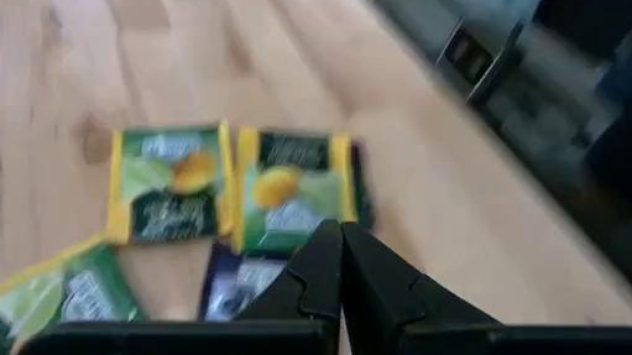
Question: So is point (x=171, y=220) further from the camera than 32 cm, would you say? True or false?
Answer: False.

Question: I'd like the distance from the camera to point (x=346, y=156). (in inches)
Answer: About 9.5 in.

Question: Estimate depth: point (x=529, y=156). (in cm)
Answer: About 27.8 cm.

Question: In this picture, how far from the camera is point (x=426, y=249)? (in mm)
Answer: About 223 mm.

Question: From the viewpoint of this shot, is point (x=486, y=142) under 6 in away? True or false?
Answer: False.

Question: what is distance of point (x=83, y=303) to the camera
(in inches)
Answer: About 6.7 in.

